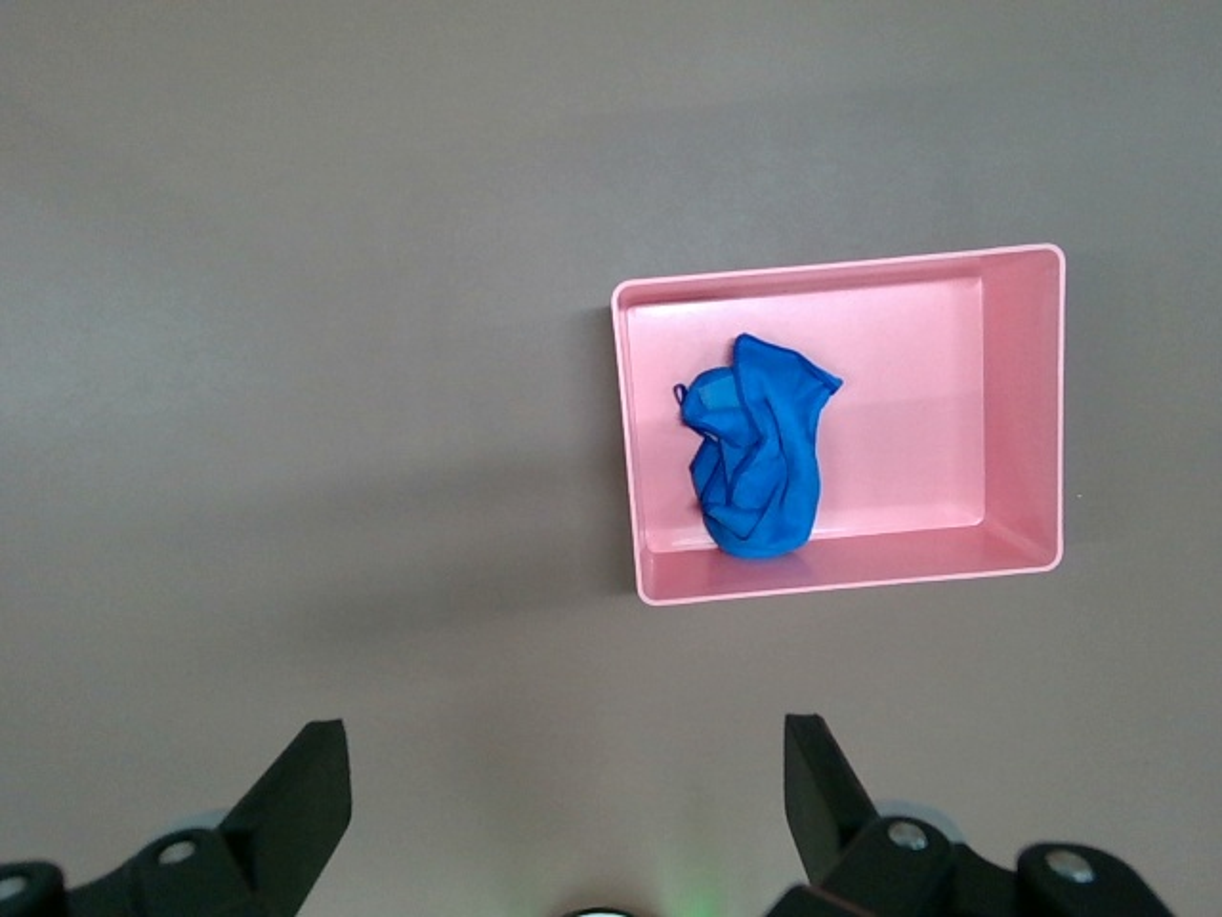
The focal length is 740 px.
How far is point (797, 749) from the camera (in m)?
0.137
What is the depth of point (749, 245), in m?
0.609
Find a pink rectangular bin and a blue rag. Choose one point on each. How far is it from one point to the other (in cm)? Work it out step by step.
Pink rectangular bin: at (940, 430), depth ≈ 63.7 cm
Blue rag: at (753, 409), depth ≈ 61.2 cm
Gap across the image ≈ 16.8 cm
Depth gap = 63.7 - 61.2 = 2.5 cm
Total distance = √(gap across the image² + depth gap²) = √(16.8² + 2.5²) = 17.0 cm
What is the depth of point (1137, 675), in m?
0.673
